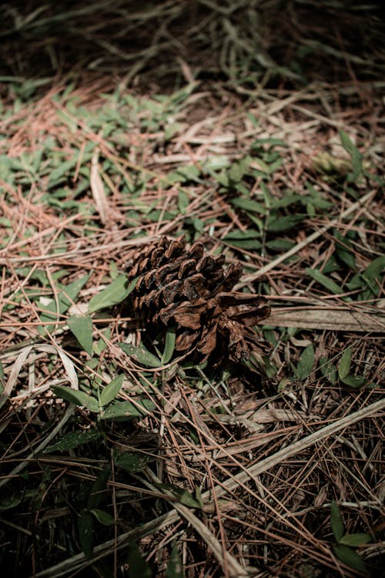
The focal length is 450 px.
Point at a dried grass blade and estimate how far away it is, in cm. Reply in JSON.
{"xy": [98, 189], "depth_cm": 31.2}
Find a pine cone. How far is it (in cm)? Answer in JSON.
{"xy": [196, 301], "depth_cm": 22.4}
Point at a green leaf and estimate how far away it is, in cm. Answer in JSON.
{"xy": [73, 441], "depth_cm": 20.9}
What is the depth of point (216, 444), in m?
0.217
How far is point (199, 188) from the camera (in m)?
0.312
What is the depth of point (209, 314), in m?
0.228
